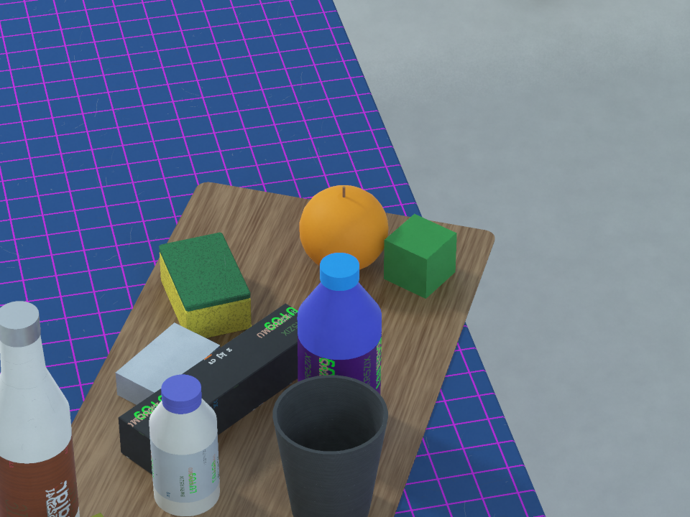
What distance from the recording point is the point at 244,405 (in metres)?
1.975

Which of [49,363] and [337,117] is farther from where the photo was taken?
[337,117]

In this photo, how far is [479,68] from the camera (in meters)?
3.993

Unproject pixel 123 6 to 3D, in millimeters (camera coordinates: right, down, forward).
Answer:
(-219, -250, 2440)

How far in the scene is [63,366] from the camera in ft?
6.665

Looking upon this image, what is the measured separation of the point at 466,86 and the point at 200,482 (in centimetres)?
214.5

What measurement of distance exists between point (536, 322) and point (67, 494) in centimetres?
176.3

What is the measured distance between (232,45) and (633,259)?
1.357m

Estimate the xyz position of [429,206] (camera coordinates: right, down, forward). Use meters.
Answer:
(0.127, -0.079, 3.715)

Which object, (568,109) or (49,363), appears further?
(568,109)

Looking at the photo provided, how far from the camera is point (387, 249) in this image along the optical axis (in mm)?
2092

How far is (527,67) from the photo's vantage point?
13.105ft

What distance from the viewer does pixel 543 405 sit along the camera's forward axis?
11.083 feet

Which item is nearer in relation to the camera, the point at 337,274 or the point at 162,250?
the point at 337,274

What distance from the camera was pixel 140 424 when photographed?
75.51 inches

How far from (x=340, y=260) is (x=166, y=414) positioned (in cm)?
17.6

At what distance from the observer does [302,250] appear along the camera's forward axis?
214.5 centimetres
